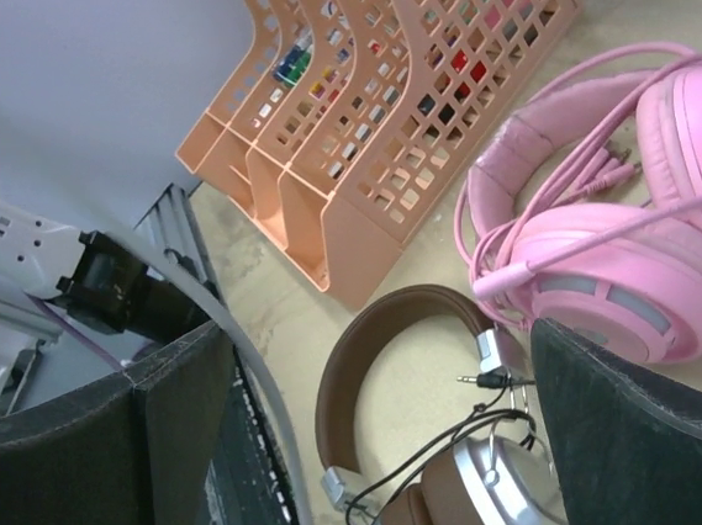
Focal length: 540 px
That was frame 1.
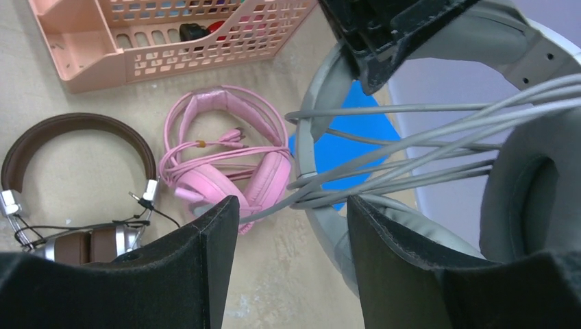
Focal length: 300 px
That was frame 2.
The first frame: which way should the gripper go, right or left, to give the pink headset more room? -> Left
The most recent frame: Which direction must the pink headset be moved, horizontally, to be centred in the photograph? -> Right
